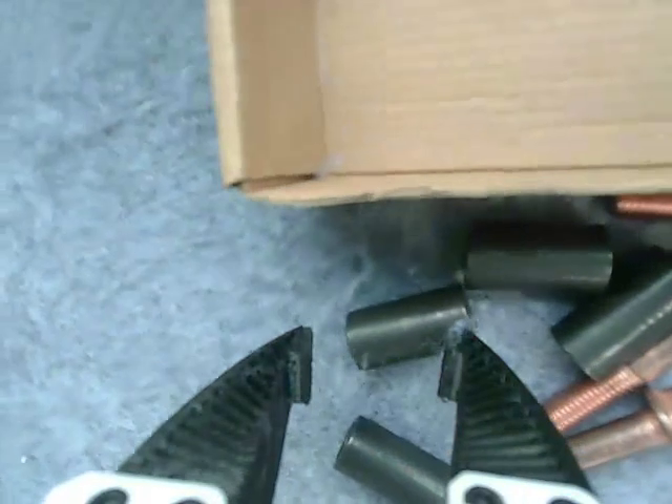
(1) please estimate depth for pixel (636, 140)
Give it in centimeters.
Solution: I'd say 11.8 centimeters.
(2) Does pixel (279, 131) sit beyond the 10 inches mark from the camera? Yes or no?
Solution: No
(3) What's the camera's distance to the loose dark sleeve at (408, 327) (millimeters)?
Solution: 129 millimeters.
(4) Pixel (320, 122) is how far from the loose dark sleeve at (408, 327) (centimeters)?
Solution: They're about 6.2 centimeters apart.
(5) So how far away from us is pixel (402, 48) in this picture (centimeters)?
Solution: Maybe 12.6 centimeters.
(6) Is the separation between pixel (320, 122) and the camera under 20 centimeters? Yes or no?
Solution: Yes
